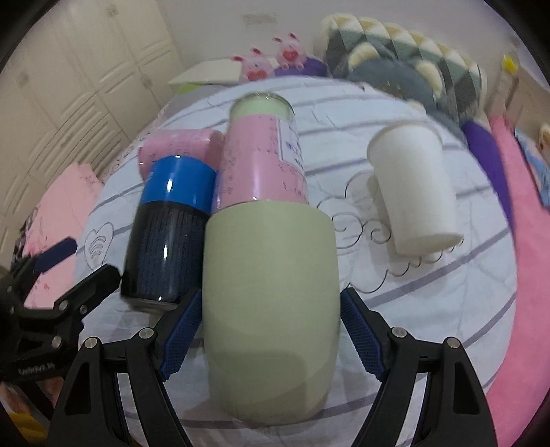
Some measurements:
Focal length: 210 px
How far off is the surface at <158, 106> from whoever took this picture, in mm? Number only. 1413
Locate the white cup and estimate the distance from the camera (mm). <413, 189>, 113 mm
